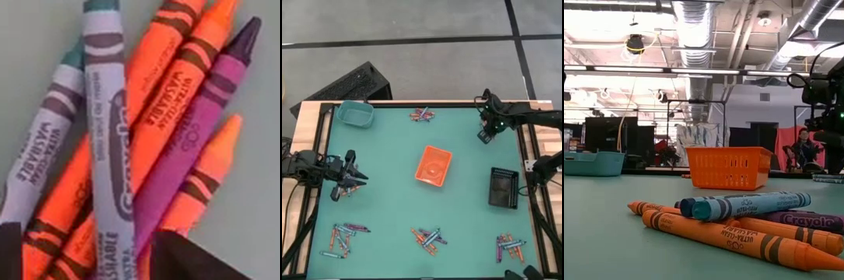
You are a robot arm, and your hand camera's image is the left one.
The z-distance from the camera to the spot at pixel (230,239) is 14.1 centimeters.
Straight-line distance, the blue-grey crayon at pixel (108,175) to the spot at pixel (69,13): 4.2 centimeters.
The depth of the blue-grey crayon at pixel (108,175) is 11.8 centimeters.
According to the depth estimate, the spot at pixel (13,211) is 11.9 centimeters from the camera.
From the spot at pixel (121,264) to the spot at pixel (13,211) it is 2.8 centimeters.
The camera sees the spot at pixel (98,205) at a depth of 11.9 centimeters.
